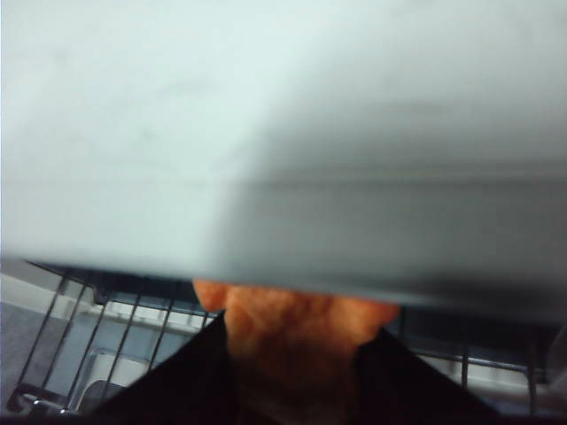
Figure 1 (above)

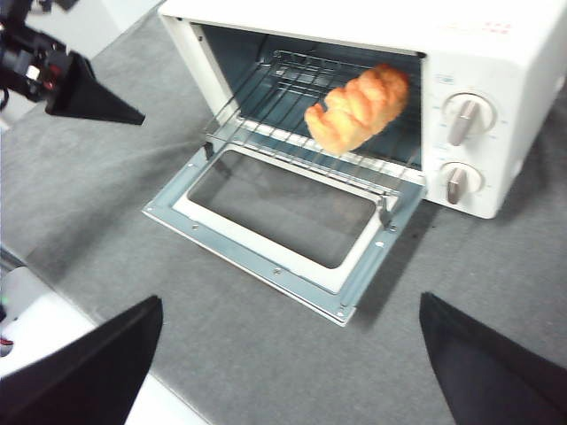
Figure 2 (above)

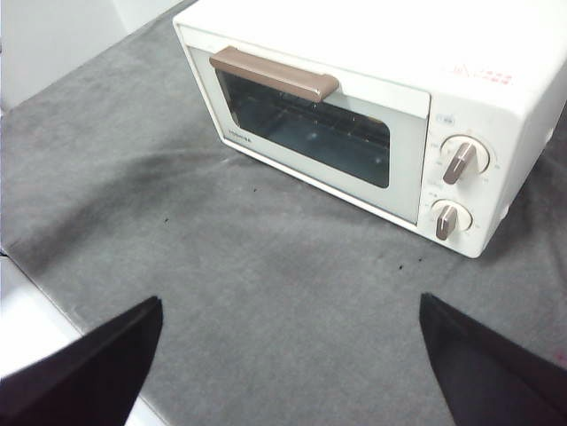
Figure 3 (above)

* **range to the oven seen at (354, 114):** 36.1 centimeters
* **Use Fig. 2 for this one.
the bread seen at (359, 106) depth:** 37.4 centimeters
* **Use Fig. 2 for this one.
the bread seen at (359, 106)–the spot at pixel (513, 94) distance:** 14.0 centimeters
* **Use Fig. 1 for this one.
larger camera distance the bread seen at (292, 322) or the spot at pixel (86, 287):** The spot at pixel (86, 287)
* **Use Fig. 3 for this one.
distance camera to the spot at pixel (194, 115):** 65.9 centimeters
